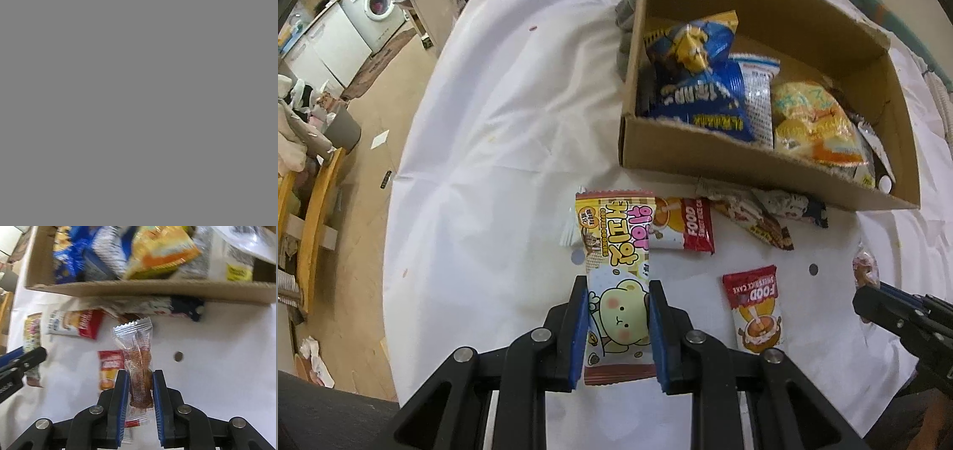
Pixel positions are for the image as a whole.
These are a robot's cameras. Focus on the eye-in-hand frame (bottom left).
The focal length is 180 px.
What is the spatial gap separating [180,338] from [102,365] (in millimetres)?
93

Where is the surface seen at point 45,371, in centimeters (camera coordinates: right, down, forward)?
(-15.1, 5.7, 26.0)

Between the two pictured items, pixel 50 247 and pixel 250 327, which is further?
pixel 50 247

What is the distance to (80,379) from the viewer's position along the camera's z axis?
8.85 inches

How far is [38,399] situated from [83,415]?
23.6cm

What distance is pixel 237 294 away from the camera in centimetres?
12.7

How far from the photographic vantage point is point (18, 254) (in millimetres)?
1762

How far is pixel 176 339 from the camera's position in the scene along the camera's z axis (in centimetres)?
18.7

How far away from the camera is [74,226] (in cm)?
18.0

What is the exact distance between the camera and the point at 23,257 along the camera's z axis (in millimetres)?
1653

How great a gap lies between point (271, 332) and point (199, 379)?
0.296 ft

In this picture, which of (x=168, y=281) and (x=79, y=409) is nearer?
(x=168, y=281)

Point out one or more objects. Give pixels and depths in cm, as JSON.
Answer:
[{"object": "white tablecloth", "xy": [248, 383], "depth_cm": 14.5}, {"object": "small red FOOD packet", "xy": [109, 369], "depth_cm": 19.6}]

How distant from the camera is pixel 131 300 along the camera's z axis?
20.3 cm

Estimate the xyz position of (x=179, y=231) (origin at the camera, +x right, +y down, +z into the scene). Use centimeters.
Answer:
(3.6, -9.3, 13.3)

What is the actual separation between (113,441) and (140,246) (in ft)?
0.574

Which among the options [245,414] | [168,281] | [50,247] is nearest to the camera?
[168,281]

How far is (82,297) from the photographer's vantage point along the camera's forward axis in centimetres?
26.0
